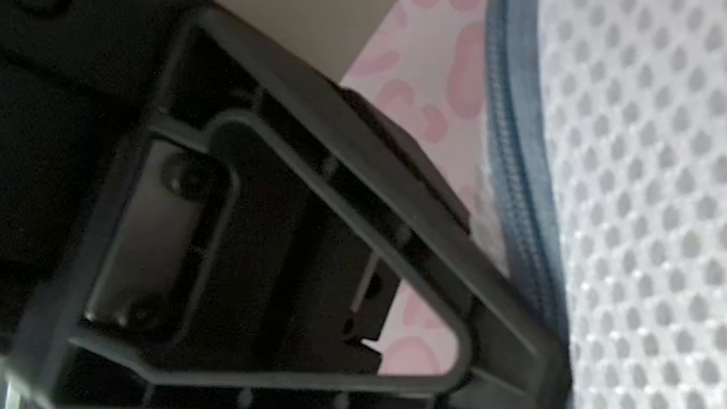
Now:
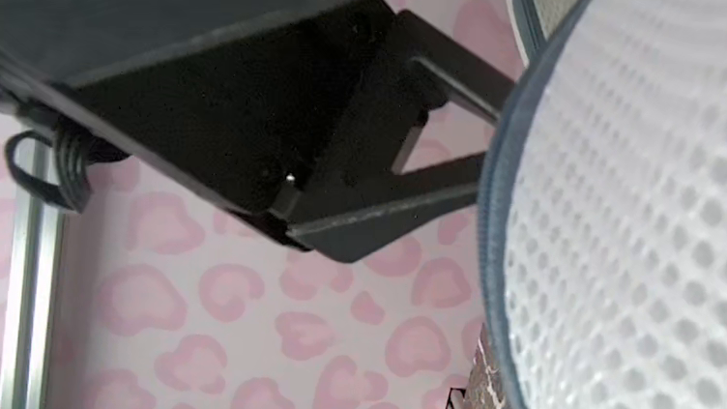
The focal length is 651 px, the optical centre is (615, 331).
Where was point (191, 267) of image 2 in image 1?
hidden
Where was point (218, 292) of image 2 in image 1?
hidden
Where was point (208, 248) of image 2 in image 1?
hidden
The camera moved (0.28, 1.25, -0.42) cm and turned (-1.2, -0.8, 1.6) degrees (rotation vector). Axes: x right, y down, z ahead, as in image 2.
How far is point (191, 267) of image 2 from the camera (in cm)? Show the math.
Same point in image 1: hidden, so can't triangulate
Estimated depth ≈ 63.9 cm
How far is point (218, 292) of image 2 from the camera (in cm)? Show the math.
Same point in image 1: hidden, so can't triangulate
Estimated depth ≈ 65.5 cm
